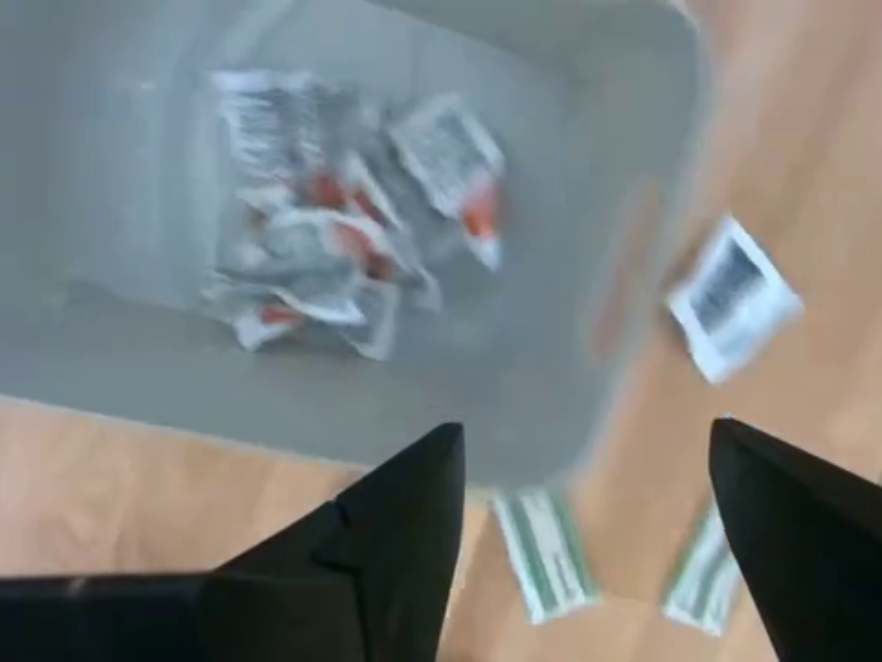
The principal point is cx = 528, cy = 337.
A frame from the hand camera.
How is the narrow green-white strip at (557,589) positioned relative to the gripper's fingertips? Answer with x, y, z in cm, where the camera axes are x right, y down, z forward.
(0.3, 9.6, 16.0)
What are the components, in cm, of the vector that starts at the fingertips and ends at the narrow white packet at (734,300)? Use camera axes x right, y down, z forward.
(7.5, -3.4, 13.7)
